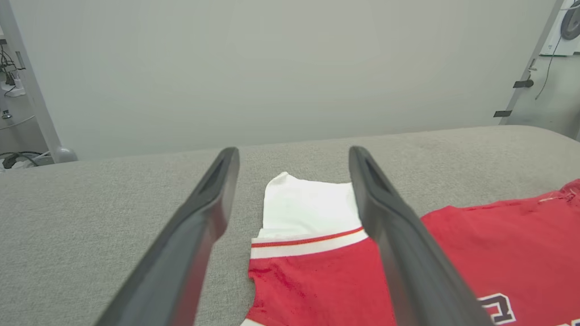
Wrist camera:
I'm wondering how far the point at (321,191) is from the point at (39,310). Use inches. 10.8 in.
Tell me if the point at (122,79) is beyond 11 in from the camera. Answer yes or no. Yes.
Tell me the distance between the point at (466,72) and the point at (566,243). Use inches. 21.5 in.
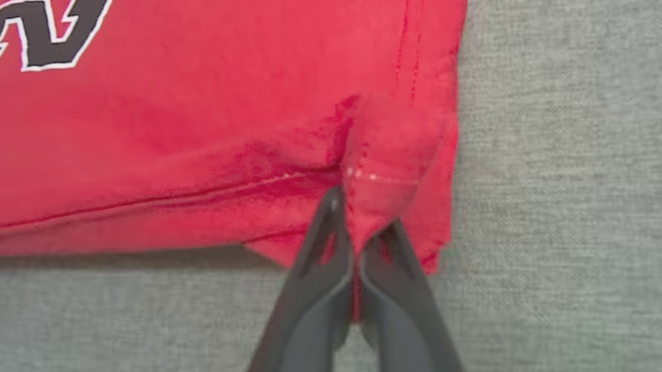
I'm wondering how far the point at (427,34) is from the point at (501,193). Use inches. 2.1 in.
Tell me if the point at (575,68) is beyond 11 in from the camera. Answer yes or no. No.
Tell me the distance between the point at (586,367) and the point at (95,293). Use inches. 5.6 in.
